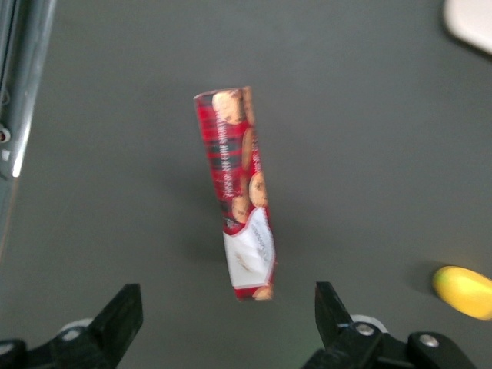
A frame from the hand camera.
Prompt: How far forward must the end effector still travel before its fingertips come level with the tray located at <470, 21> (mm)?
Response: Roughly 188 mm

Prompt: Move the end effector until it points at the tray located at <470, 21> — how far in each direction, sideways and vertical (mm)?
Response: Right 249 mm; up 201 mm

